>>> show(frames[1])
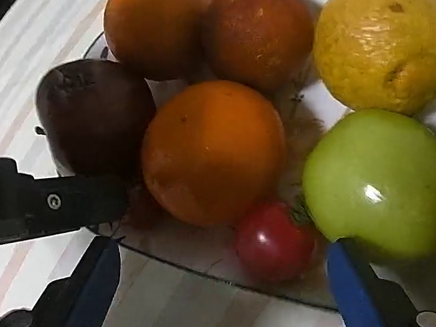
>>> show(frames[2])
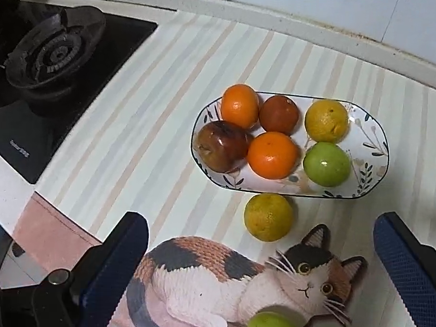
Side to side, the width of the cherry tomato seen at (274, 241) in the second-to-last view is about 3cm.
